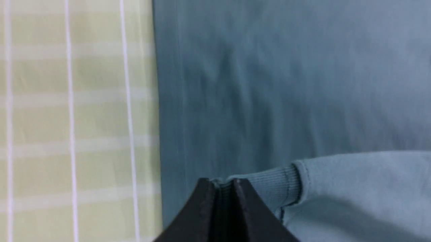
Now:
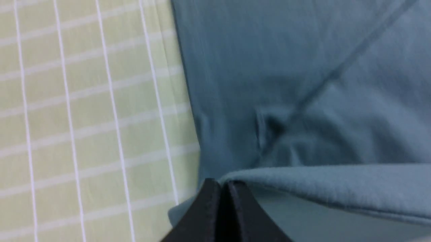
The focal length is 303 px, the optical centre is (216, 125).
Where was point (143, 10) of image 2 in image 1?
out of view
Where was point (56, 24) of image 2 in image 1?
out of view
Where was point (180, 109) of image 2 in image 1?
[144, 18]
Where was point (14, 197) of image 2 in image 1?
out of view
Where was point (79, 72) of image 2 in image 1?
out of view
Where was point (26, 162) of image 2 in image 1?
out of view
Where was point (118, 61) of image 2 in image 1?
out of view
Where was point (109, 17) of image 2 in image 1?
out of view
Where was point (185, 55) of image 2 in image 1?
out of view
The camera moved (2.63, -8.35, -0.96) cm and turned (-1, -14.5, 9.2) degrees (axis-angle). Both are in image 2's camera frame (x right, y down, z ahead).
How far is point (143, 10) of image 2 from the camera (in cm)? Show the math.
Same point in image 1: out of view, so can't triangulate
Estimated depth ≈ 33.1 cm
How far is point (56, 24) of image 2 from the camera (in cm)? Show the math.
Same point in image 1: out of view, so can't triangulate
Estimated depth ≈ 33.9 cm
